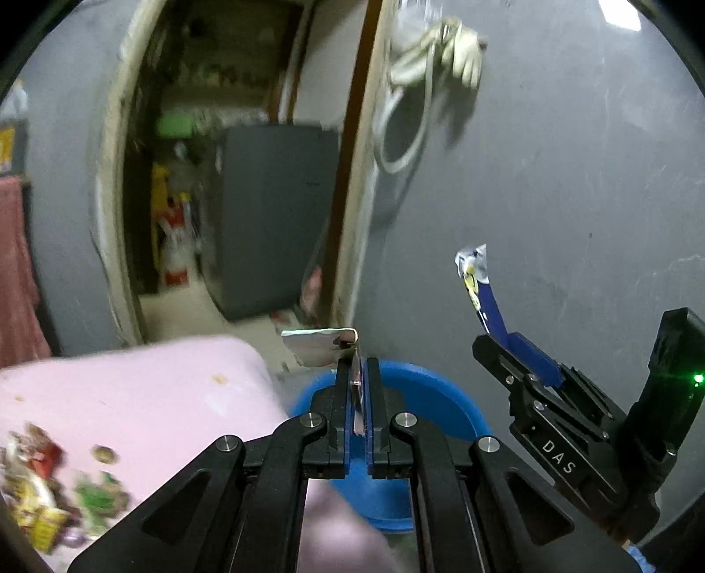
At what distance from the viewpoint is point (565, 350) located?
468 mm

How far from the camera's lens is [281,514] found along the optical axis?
1.66 inches

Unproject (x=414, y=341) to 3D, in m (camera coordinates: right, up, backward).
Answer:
(0.200, -0.146, -0.867)

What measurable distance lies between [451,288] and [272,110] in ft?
5.42

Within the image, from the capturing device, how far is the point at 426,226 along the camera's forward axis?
75.8 cm

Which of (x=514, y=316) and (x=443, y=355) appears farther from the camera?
(x=443, y=355)

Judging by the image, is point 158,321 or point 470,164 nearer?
point 470,164

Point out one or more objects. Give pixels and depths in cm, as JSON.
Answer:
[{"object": "grey wall", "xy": [573, 198], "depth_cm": 40.5}, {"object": "blue plastic bin", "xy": [445, 396], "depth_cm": 38.2}, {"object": "pink tabletop", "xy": [145, 388], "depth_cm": 19.4}]

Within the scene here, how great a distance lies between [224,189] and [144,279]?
792mm

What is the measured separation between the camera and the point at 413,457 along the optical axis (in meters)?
0.07

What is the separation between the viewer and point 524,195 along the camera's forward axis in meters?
0.50

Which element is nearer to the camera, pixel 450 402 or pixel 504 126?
pixel 450 402

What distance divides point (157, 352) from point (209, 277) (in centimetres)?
111.8

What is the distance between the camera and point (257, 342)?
1.06 meters

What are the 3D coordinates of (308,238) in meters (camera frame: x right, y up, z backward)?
(-0.201, 0.260, -1.165)

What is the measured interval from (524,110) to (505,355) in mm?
643

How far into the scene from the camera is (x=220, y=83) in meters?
1.19

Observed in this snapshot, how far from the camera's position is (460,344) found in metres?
0.72
